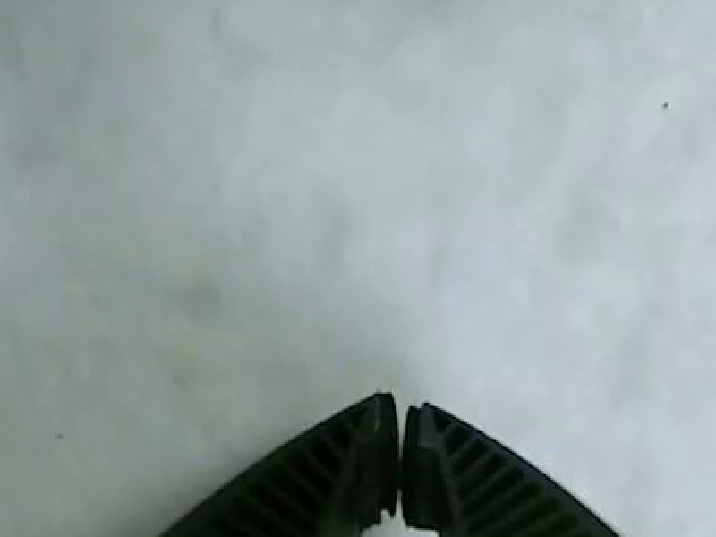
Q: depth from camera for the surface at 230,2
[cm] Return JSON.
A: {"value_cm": 14.4}
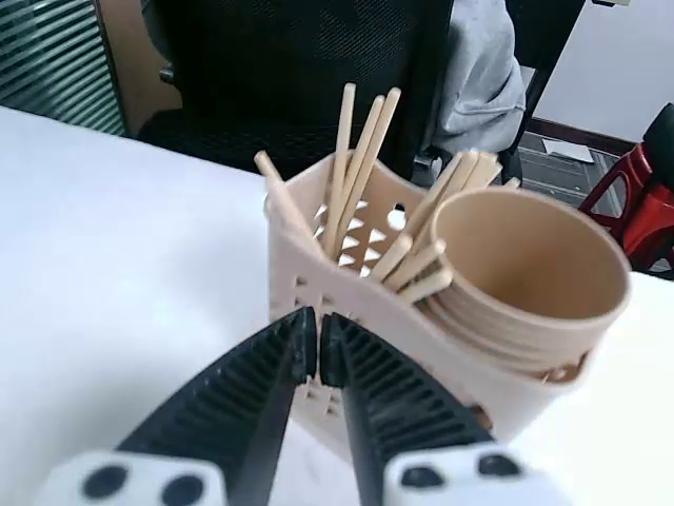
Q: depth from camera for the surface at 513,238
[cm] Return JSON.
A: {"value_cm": 21.6}
